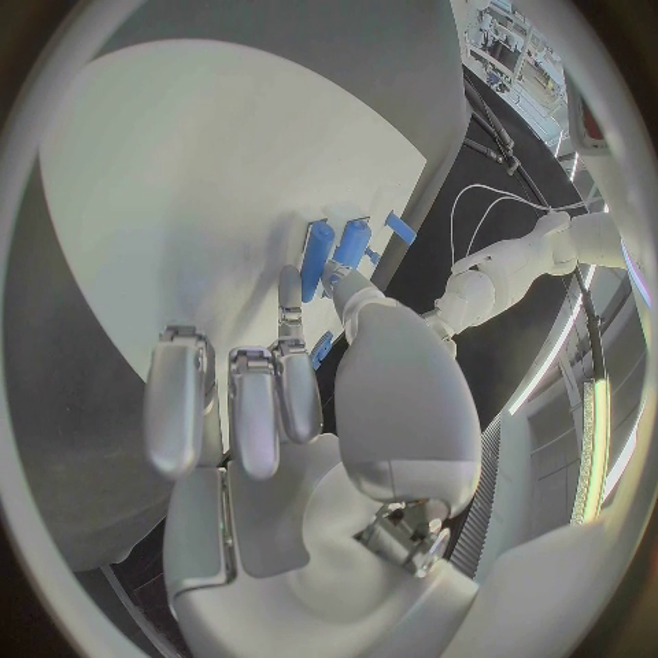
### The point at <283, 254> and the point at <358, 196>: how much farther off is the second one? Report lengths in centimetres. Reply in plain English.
It's 2.7 cm deeper.

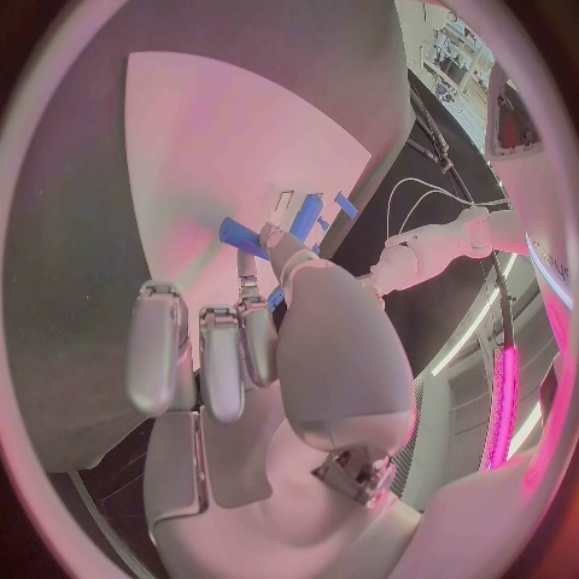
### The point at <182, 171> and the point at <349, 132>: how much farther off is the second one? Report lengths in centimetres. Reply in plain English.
It's 8.9 cm deeper.

